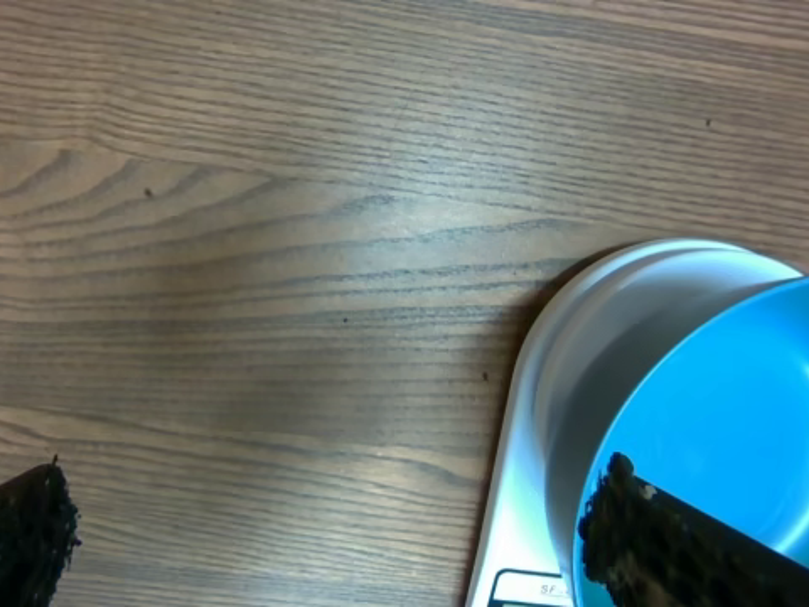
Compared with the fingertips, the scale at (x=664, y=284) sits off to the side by 0.125m right.
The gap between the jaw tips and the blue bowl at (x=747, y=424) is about 0.219m.
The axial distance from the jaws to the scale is 0.122m.
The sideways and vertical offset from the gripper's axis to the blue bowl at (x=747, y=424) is 0.172m right and 0.074m down.
